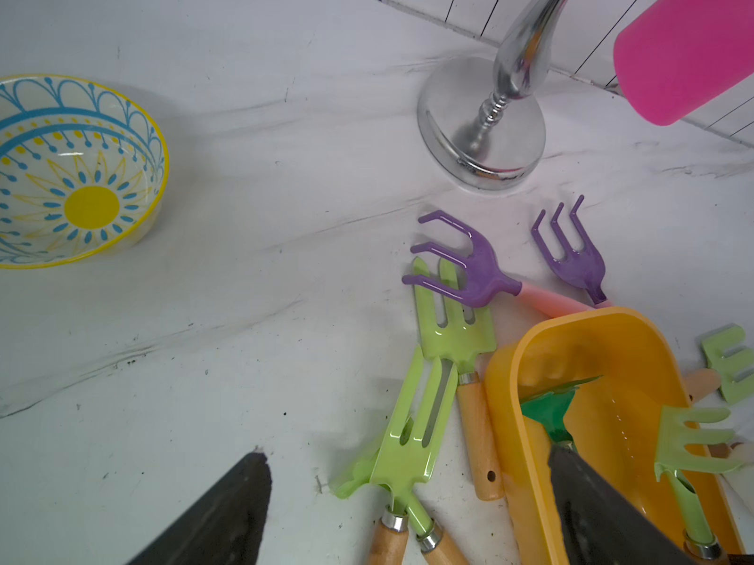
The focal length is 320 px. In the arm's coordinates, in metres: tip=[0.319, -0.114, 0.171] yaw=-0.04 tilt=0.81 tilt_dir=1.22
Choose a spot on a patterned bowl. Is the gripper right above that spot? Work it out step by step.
Patterned bowl: at (51, 165)
Where the gripper would land: (336, 415)
Gap right in the image ~ -0.202 m
Gap up in the image ~ 0.156 m
Image right, in the arm's axes = (cos(yaw), sin(yaw)) = (cos(-0.04), sin(-0.04)) = (0.999, -0.040)
Image up, in the arm's axes = (-sin(yaw), cos(yaw)) = (0.040, 0.999)
Move = gap right * image right + gap up * image up = -0.202 * (0.999, -0.040) + 0.156 * (0.040, 0.999) = (-0.196, 0.164) m
Goal = tip + move = (0.319, -0.114) + (-0.196, 0.164) = (0.123, 0.050) m
Length of the move = sqrt((-0.196)**2 + 0.164**2) = 0.256 m
Lined up (within 0.02 m)? 0.256 >= 0.02, so no
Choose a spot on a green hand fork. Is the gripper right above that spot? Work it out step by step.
Green hand fork: at (456, 342)
Where the gripper would land: (336, 415)
Gap right in the image ~ 0.100 m
Gap up in the image ~ 0.053 m
Image right, in the arm's axes = (cos(yaw), sin(yaw)) = (cos(-0.04), sin(-0.04)) = (0.999, -0.040)
Image up, in the arm's axes = (-sin(yaw), cos(yaw)) = (0.040, 0.999)
Move = gap right * image right + gap up * image up = 0.100 * (0.999, -0.040) + 0.053 * (0.040, 0.999) = (0.102, 0.049) m
Goal = tip + move = (0.319, -0.114) + (0.102, 0.049) = (0.421, -0.065) m
Length of the move = sqrt(0.102**2 + 0.049**2) = 0.113 m
Lined up (within 0.02 m)? 0.113 >= 0.02, so no
